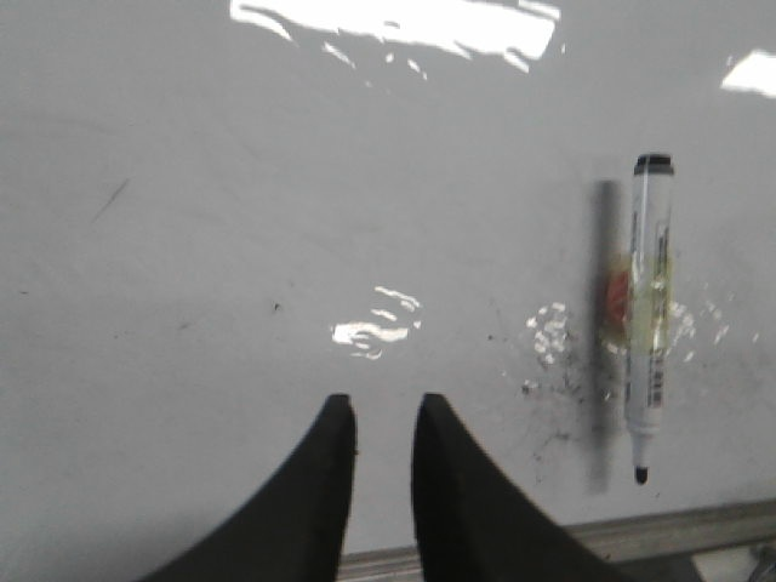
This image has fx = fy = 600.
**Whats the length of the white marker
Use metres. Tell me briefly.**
0.141m or so.

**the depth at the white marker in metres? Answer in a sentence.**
The depth is 0.245m.

